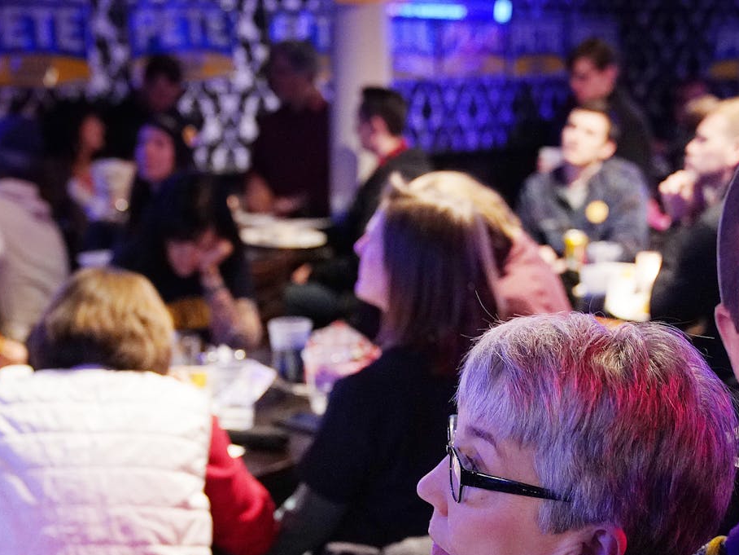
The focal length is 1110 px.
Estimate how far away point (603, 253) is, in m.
4.37
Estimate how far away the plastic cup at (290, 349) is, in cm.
319.1
